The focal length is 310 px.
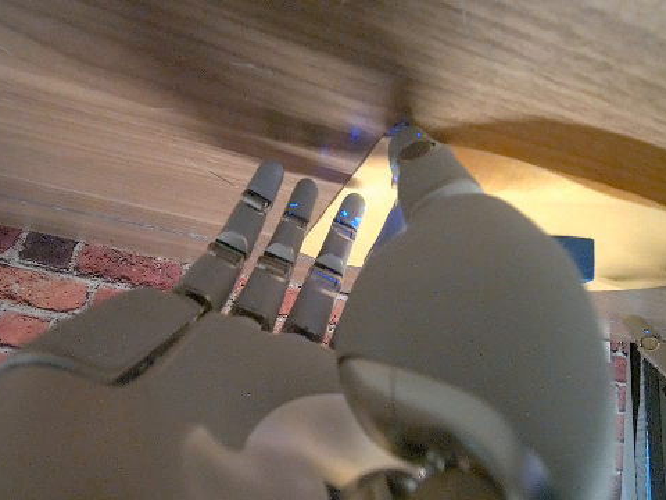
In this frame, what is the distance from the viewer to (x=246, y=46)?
0.09m

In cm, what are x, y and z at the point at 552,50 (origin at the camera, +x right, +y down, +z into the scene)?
(5.1, -4.3, 7.5)

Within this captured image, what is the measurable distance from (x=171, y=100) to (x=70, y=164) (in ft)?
0.39

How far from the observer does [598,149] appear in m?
0.10

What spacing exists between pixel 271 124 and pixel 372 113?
3.8 centimetres

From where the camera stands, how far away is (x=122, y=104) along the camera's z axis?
120 mm

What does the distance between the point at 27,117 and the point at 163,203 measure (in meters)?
0.08

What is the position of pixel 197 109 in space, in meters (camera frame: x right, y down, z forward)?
(-0.050, -0.048, 0.115)

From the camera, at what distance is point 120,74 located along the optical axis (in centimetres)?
10.4

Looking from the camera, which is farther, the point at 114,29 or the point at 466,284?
the point at 114,29

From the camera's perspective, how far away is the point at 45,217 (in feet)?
1.01

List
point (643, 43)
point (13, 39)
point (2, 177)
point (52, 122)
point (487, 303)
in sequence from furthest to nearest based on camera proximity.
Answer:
point (2, 177) → point (52, 122) → point (13, 39) → point (643, 43) → point (487, 303)

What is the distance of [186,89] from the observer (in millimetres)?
106

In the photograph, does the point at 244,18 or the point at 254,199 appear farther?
the point at 254,199

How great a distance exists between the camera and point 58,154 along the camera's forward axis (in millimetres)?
170

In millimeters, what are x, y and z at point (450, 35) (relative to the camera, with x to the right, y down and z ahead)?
(28, -47, 76)

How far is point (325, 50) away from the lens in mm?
85

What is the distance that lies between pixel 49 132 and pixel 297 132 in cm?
13.0

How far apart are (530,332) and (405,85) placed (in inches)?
2.77

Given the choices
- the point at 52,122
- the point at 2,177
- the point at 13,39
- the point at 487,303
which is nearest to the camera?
the point at 487,303

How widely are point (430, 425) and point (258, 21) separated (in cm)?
9.1

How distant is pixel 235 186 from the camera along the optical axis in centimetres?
16.9
